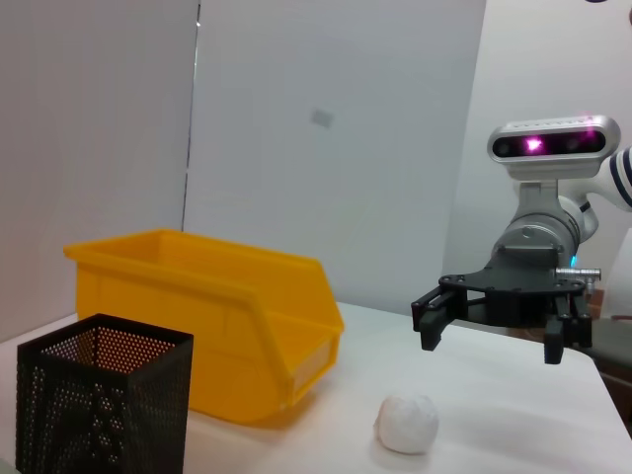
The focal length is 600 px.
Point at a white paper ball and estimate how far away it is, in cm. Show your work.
Pixel: (407, 422)
Endpoints: (376, 418), (437, 428)
Size in the image = √((437 - 376)² + (428 - 418)²) = 62 px
Real size ≈ 4.9 cm
Depth = focal length · real size / size in the image = 600 · 4.9 / 62 = 47.4 cm
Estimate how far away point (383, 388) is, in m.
0.600
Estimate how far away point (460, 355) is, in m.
0.724
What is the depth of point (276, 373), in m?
0.461
